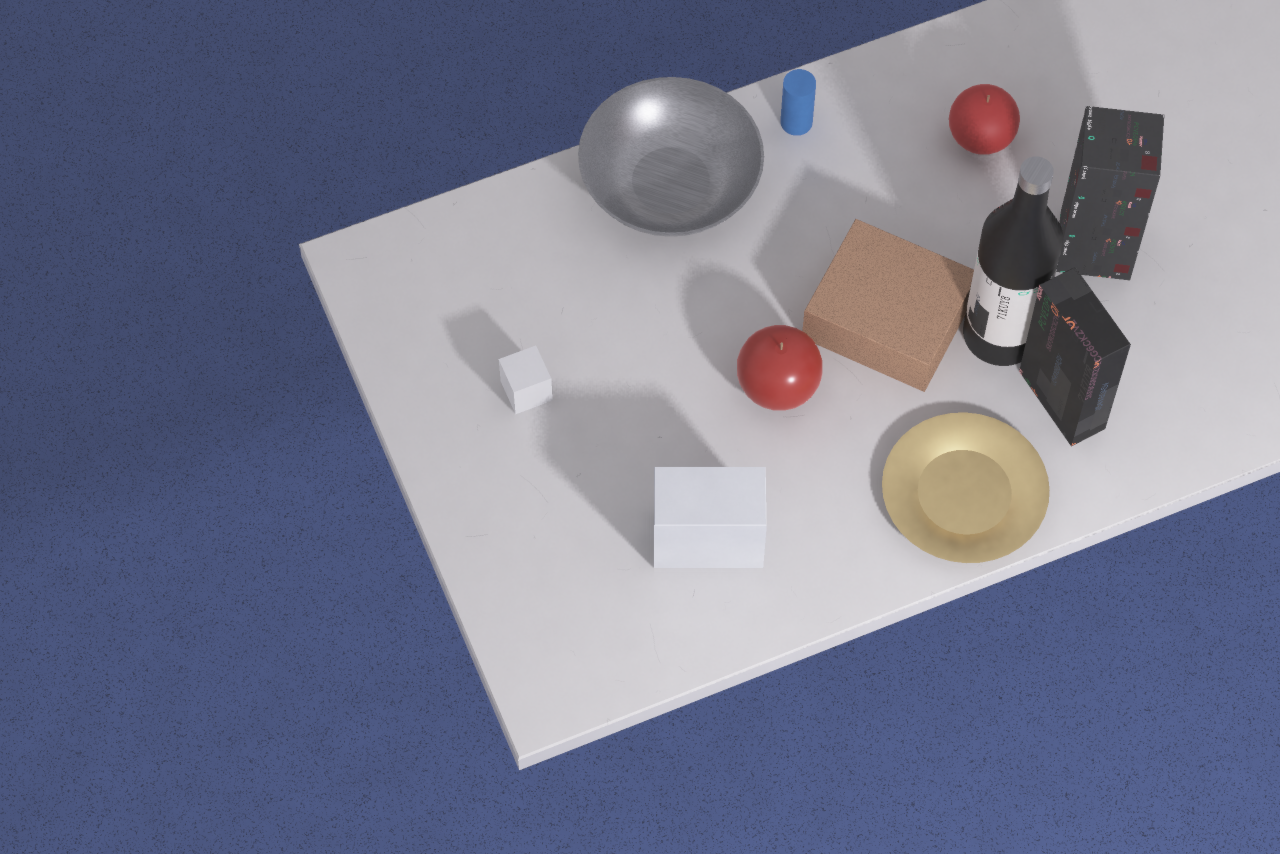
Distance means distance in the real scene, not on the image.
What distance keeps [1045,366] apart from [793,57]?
44.46 inches

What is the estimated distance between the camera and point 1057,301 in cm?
276.6

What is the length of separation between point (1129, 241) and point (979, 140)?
194mm

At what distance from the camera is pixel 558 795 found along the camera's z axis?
134.93 inches

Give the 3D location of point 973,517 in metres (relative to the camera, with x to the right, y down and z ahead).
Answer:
(0.319, 0.086, 2.853)

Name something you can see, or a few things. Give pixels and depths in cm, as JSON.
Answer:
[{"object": "box", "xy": [709, 517], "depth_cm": 275.1}]

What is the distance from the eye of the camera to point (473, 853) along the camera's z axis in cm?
339.6

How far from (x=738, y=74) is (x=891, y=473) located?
3.721 feet

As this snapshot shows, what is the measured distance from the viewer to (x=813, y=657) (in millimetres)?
3504

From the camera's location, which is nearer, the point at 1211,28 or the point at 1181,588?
the point at 1211,28

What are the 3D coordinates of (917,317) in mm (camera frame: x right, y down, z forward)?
(269, -106, 2892)

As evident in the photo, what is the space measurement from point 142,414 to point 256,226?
0.294 meters

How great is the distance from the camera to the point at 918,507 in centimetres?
285.6

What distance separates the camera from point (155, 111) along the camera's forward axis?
12.632 feet

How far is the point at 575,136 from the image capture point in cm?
383.2

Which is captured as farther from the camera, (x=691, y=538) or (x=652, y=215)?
(x=652, y=215)

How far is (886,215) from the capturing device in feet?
9.875

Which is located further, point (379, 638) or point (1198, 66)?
point (379, 638)
